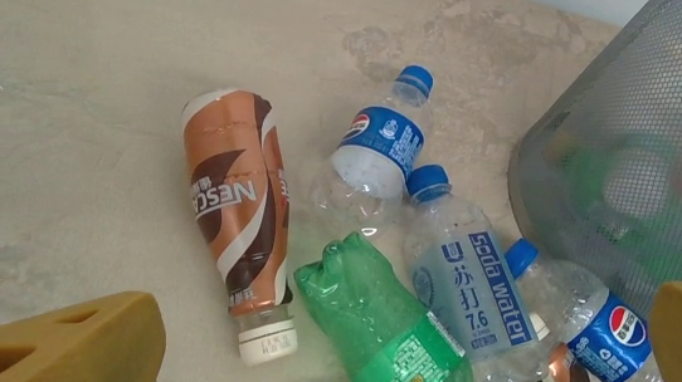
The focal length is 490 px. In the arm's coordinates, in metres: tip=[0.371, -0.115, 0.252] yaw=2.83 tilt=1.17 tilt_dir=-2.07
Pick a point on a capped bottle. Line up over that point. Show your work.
Capped bottle: at (379, 147)
Spot straight below the gripper: below the picture
Gap right in the picture ≈ 0.059 m
Gap up in the picture ≈ 0.175 m
Picture right, in the arm's axes = (cos(yaw), sin(yaw)) = (cos(2.83), sin(2.83)) = (-0.952, 0.307)
Picture up, in the arm's axes = (-sin(yaw), cos(yaw)) = (-0.307, -0.952)
Move = gap right × picture right + gap up × picture up = 0.059 × (-0.952, 0.307) + 0.175 × (-0.307, -0.952) = (-0.110, -0.148) m
New position = tip + move = (0.371, -0.115) + (-0.110, -0.148) = (0.261, -0.263) m
Length of the move = √((-0.110)² + (-0.148)²) = 0.184 m
Lined up before the move (within 0.02 m)? 0.184 ≥ 0.02, so no
